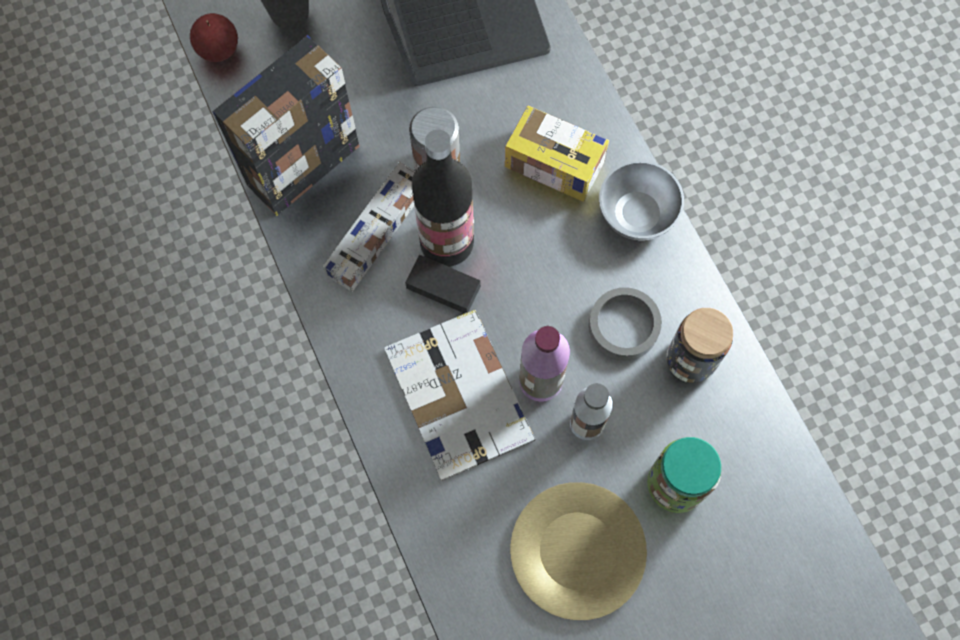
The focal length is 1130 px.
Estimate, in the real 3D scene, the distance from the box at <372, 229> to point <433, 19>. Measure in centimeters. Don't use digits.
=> thirty-six centimetres
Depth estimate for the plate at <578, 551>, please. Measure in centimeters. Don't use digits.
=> one hundred forty-five centimetres
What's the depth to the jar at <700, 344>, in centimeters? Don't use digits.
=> one hundred forty-one centimetres
